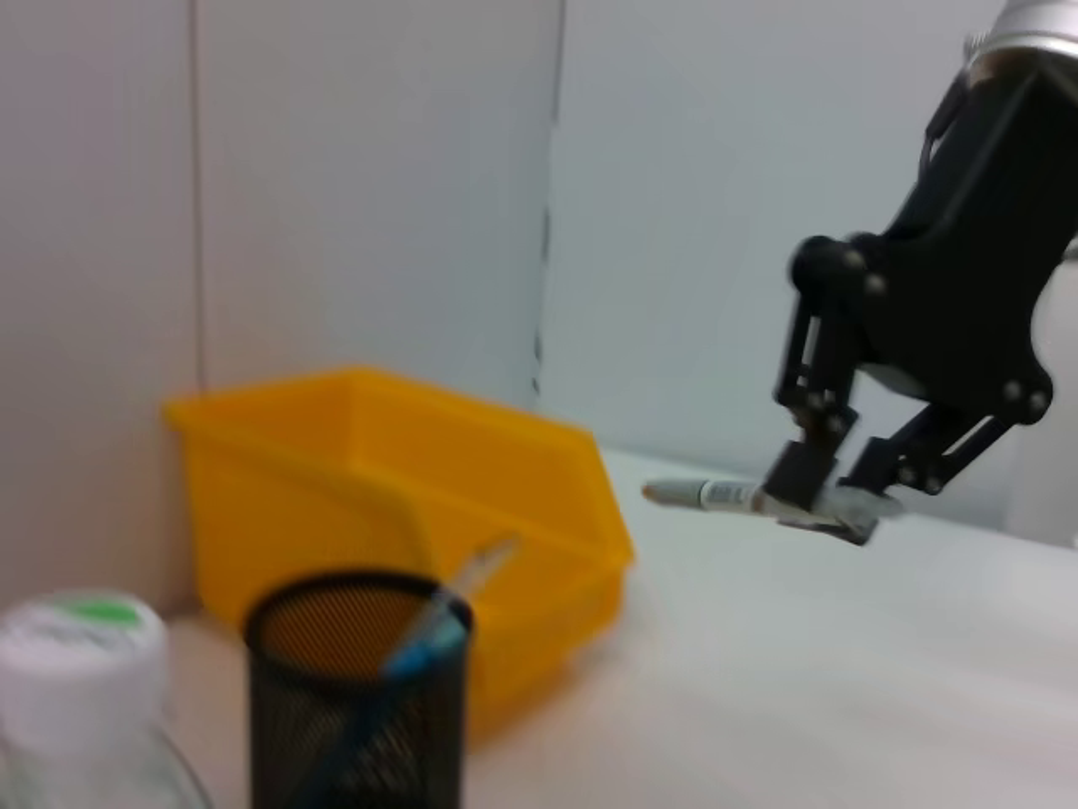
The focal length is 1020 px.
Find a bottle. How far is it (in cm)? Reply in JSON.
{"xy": [85, 656], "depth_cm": 19.3}
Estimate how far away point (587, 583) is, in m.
0.510
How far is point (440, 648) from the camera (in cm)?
35.4
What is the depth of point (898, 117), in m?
0.774
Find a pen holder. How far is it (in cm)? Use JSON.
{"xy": [349, 733], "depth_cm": 34.0}
